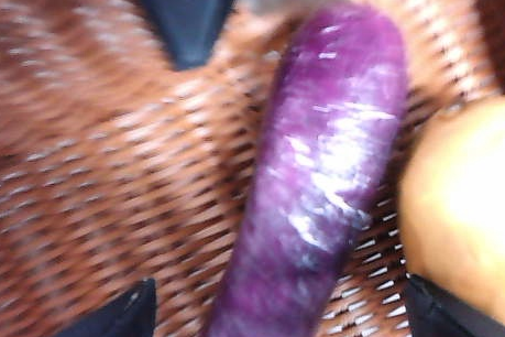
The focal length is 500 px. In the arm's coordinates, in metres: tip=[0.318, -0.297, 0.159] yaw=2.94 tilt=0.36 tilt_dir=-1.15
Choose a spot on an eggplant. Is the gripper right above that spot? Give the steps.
Eggplant: at (336, 106)
Going straight down, the gripper lands at: (282, 293)
Error right in the picture ≈ 0.016 m
Error up in the picture ≈ 0.048 m
Picture right, in the arm's axes = (cos(yaw), sin(yaw)) = (cos(2.94), sin(2.94)) = (-0.980, 0.200)
Picture up, in the arm's axes = (-sin(yaw), cos(yaw)) = (-0.200, -0.980)
Move = error right * picture right + error up * picture up = 0.016 * (-0.980, 0.200) + 0.048 * (-0.200, -0.980) = (-0.025, -0.044) m
Target = tip + move = (0.318, -0.297) + (-0.025, -0.044) = (0.293, -0.341) m
Length of the move = sqrt((-0.025)^2 + (-0.044)^2) = 0.051 m
Lined up (within 0.02 m)? 0.051 >= 0.02, so no
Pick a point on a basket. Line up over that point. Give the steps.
Basket: at (89, 166)
Going straight down, the gripper lands at: (282, 293)
Error right in the picture ≈ -0.070 m
Error up in the picture ≈ 0.034 m
Picture right, in the arm's axes = (cos(yaw), sin(yaw)) = (cos(2.94), sin(2.94)) = (-0.980, 0.200)
Picture up, in the arm's axes = (-sin(yaw), cos(yaw)) = (-0.200, -0.980)
Move = error right * picture right + error up * picture up = -0.070 * (-0.980, 0.200) + 0.034 * (-0.200, -0.980) = (0.062, -0.047) m
Target = tip + move = (0.318, -0.297) + (0.062, -0.047) = (0.380, -0.344) m
Length of the move = sqrt(0.062^2 + (-0.047)^2) = 0.078 m
Lined up before moving (within 0.02 m)? 0.078 >= 0.02, so no
